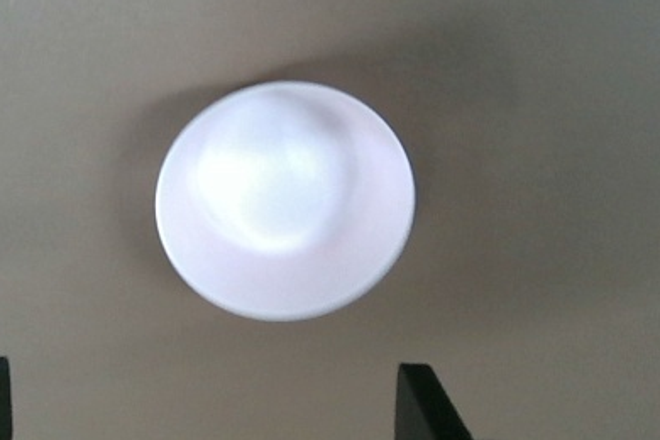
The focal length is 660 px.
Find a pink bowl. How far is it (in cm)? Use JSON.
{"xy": [285, 200], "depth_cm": 33.8}
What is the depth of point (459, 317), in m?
0.374
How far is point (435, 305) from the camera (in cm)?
37.0
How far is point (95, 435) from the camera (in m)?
0.387
